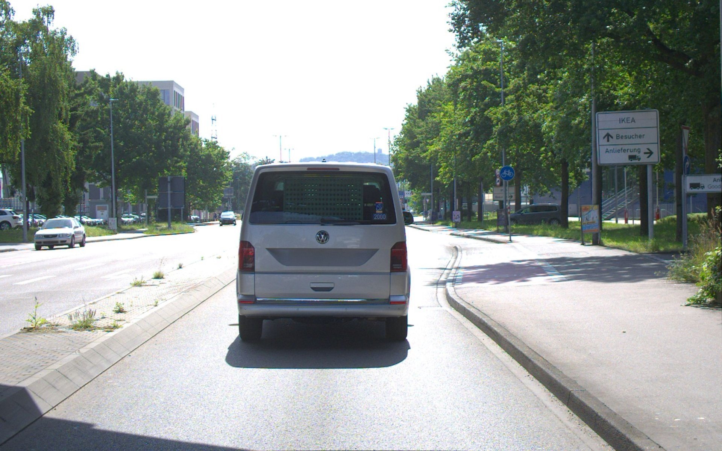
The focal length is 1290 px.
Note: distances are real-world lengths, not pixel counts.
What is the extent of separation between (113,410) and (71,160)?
2605 inches

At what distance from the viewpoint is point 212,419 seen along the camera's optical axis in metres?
9.15

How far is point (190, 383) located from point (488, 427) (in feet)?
10.8

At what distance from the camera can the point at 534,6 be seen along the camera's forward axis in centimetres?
3293

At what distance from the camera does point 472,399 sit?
33.5ft

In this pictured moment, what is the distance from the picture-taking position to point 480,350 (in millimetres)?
13479

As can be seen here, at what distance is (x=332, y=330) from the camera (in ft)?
42.3

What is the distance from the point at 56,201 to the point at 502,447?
7317 cm

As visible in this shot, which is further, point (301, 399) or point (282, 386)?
point (282, 386)

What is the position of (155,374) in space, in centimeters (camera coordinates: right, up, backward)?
(-182, -137, -1156)

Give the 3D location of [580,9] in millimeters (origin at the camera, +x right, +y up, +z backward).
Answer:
(5642, 5339, -32744)

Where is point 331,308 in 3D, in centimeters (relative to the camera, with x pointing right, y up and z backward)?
(-27, -86, -1269)

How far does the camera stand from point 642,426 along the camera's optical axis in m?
8.26

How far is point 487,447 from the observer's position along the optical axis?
808cm

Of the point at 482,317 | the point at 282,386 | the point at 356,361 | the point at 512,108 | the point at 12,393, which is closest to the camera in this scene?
the point at 12,393

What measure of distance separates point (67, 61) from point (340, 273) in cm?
6492

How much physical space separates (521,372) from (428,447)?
3.81 m

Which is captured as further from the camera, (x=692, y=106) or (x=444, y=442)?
(x=692, y=106)

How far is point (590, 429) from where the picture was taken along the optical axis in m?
8.92

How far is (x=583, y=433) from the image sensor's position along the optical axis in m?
8.68

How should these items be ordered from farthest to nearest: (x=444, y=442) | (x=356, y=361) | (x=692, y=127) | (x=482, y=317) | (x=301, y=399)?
(x=692, y=127) > (x=482, y=317) > (x=356, y=361) > (x=301, y=399) > (x=444, y=442)

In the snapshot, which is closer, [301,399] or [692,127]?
[301,399]

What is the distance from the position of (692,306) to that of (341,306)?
5968 mm
